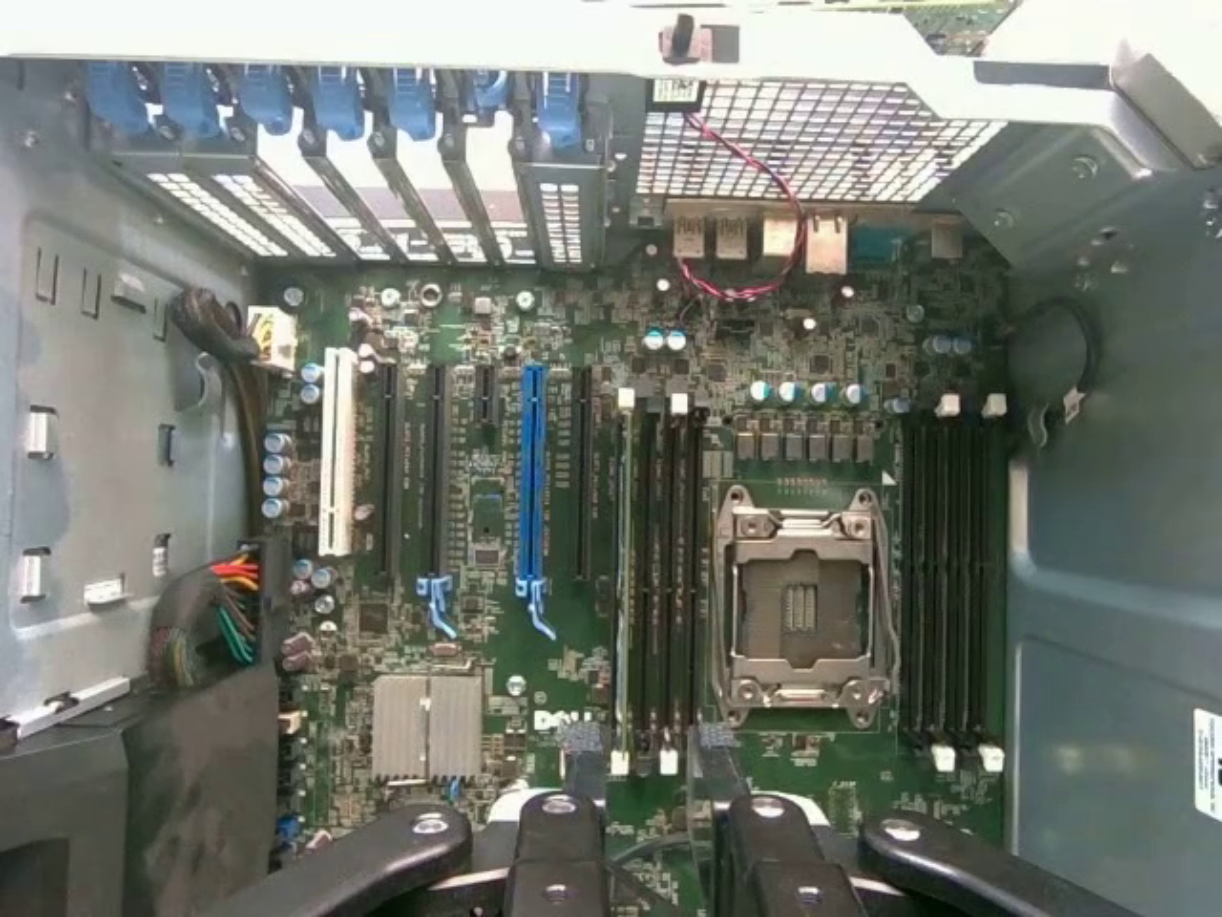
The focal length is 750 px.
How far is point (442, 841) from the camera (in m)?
0.092
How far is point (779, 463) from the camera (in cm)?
32.8
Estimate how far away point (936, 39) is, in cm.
28.9
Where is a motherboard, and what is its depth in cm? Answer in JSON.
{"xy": [617, 501], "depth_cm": 32.4}
